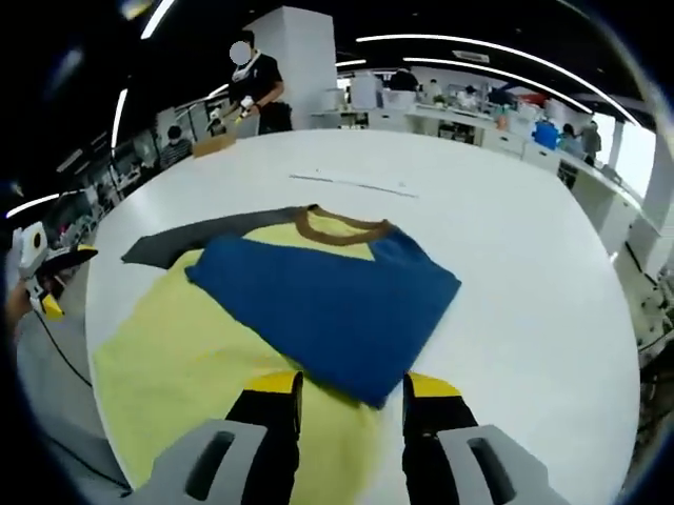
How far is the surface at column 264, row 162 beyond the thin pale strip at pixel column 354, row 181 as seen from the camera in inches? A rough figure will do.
8 inches.

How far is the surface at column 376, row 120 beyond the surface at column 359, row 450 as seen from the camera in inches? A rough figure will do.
70 inches.

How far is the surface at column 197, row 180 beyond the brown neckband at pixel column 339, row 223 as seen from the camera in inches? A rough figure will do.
13 inches.

